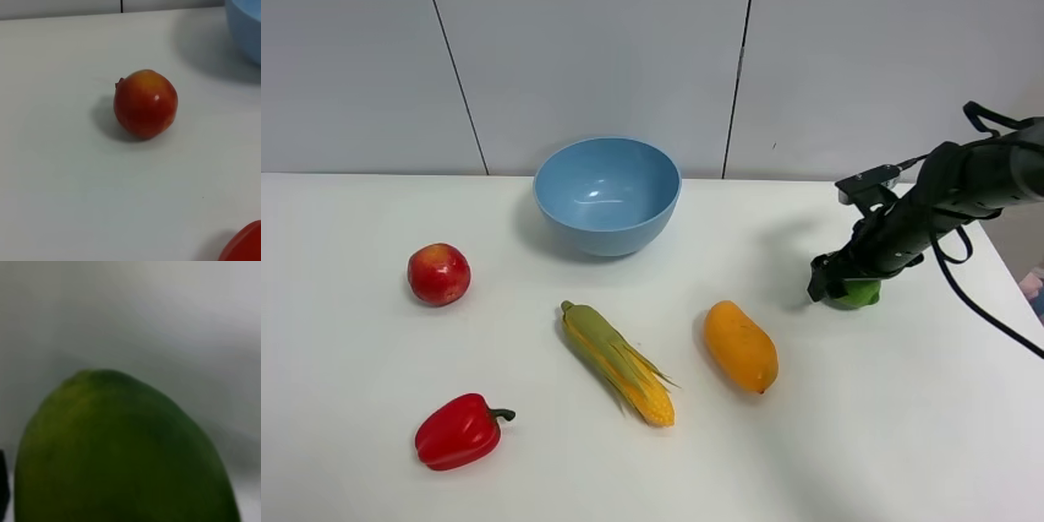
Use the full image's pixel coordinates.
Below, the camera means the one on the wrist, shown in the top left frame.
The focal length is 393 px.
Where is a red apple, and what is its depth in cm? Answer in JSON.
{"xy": [146, 103], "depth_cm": 42.4}
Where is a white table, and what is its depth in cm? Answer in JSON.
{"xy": [37, 187], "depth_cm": 41.6}
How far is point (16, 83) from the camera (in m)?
0.528
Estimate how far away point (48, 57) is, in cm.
56.6
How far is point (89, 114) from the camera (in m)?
0.490
